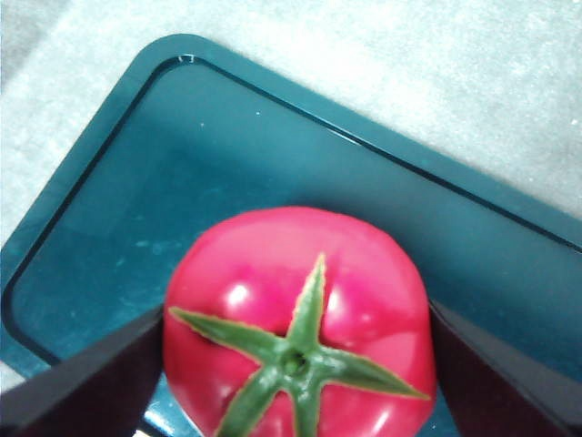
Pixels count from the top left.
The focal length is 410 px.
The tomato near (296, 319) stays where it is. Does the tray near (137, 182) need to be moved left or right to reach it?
right
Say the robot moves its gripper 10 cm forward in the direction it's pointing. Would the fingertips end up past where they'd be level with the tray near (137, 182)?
yes
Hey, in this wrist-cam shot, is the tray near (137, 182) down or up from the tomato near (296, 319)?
up
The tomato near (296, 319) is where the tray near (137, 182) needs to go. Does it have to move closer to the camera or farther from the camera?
closer
